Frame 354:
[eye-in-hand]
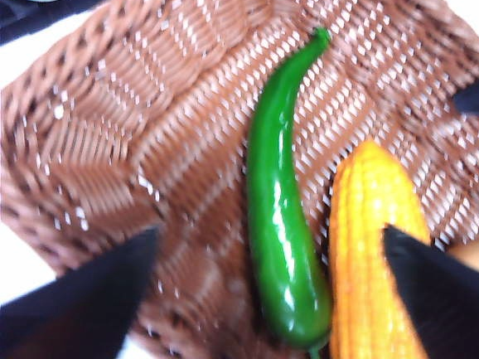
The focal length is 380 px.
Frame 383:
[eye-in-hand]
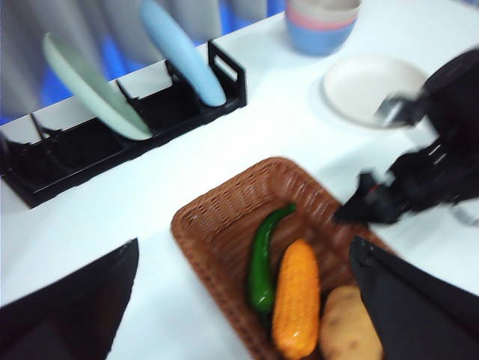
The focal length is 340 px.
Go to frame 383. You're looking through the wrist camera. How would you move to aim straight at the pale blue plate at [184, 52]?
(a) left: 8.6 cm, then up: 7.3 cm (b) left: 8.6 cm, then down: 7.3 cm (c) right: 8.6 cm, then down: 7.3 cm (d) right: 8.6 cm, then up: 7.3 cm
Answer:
(a) left: 8.6 cm, then up: 7.3 cm
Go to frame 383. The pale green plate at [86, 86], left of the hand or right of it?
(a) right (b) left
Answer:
(b) left
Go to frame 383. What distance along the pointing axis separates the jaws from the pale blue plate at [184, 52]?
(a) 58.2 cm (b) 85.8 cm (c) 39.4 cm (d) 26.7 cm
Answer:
(c) 39.4 cm
